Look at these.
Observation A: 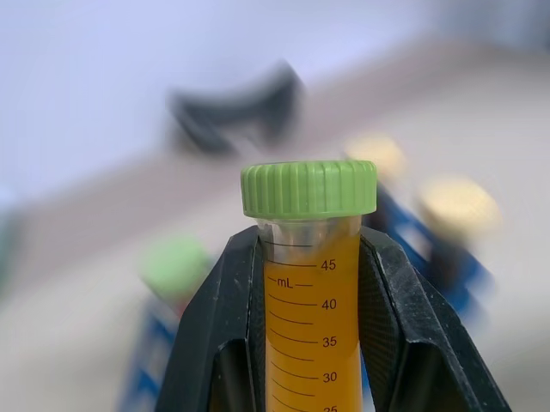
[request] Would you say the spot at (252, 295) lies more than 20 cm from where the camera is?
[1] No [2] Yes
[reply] 1
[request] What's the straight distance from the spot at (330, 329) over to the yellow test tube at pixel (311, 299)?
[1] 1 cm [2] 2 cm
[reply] 1
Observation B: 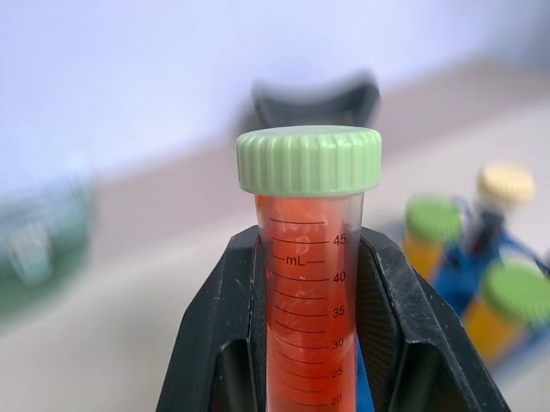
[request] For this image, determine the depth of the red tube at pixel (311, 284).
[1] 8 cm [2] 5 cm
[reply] 1
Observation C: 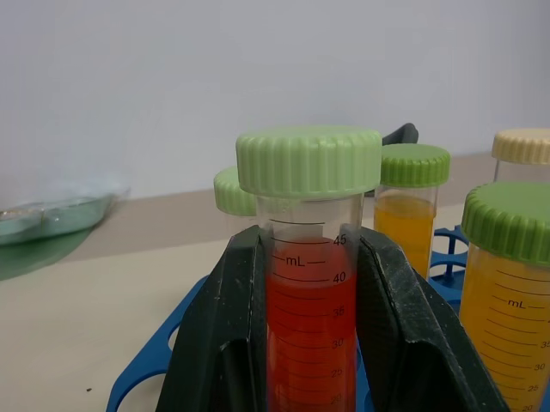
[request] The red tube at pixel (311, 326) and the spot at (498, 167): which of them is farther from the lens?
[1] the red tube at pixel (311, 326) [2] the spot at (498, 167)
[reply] 2
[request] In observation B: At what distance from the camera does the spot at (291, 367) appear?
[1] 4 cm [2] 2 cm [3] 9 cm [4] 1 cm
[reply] 3
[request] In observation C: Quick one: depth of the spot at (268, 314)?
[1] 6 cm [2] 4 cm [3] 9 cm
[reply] 3
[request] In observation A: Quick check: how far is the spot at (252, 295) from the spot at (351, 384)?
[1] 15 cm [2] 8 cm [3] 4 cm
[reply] 3
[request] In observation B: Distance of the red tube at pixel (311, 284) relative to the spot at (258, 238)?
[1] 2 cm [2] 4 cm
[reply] 1
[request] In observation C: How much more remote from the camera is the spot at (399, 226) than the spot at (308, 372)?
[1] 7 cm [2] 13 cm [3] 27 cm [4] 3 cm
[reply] 1
